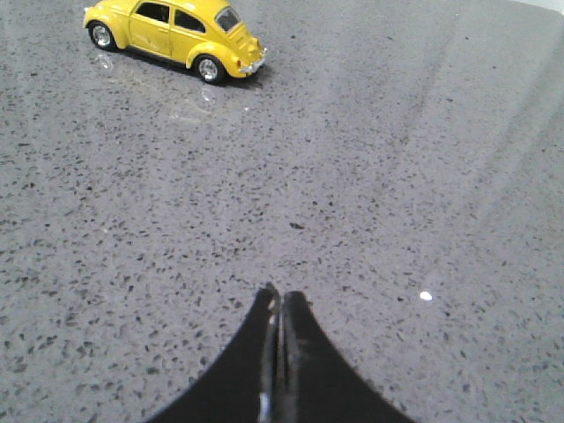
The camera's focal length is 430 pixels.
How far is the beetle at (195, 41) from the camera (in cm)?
26.4
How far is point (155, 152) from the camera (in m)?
0.202
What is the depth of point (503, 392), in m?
0.141
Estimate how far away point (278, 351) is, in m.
0.091
